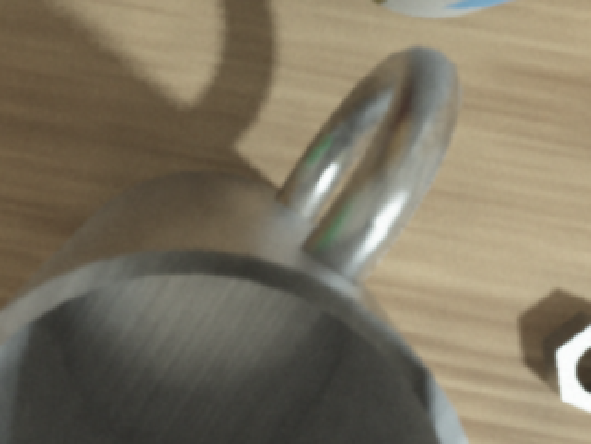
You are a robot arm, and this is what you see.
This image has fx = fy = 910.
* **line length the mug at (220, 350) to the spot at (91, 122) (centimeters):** 6.1
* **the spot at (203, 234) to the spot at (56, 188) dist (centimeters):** 10.0
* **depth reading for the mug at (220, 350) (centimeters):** 21.3
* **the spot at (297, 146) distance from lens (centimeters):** 21.1
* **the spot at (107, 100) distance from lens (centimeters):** 20.6
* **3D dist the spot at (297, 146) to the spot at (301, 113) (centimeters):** 0.8
